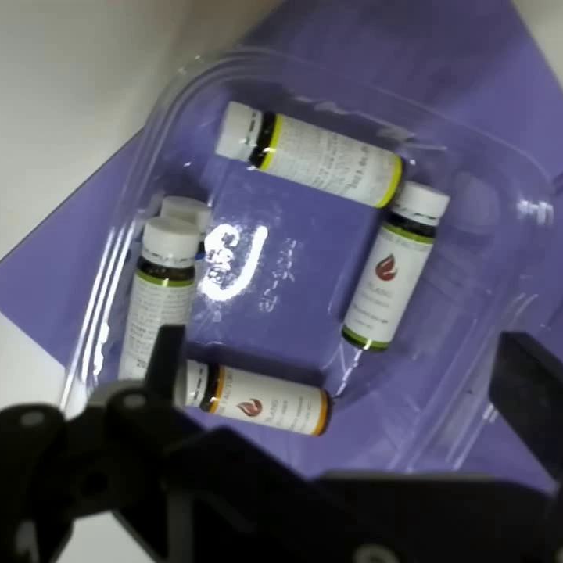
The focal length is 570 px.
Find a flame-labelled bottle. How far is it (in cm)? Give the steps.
Pixel: (404, 241)
Edge pixels: (360, 348), (427, 187)
Size in pixels = √((427 - 360)² + (348 - 187)²) = 174 px
Real size ≈ 8.0 cm
Depth = focal length · real size / size in pixels = 570 · 8.0 / 174 = 26.2 cm
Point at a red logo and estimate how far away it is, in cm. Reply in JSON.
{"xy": [251, 409], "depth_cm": 27.5}
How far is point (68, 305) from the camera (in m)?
0.272
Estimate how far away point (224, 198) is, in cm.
25.9
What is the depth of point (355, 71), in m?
0.244
